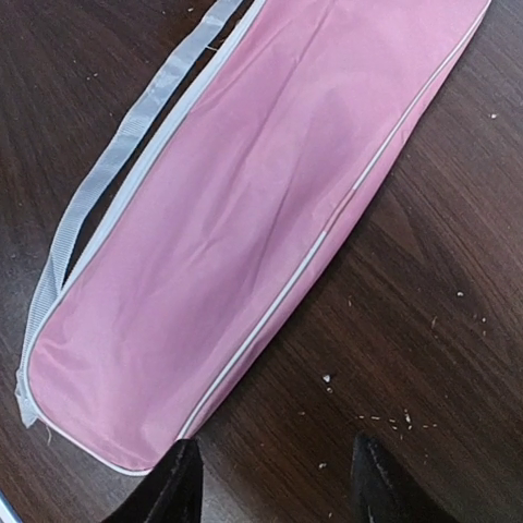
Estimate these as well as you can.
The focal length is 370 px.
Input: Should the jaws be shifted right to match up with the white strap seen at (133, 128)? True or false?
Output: False.
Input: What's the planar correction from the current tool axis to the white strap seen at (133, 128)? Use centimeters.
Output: Left 8.6cm, up 7.8cm.
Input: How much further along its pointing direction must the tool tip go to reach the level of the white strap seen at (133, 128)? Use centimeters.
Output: About 15.7cm.
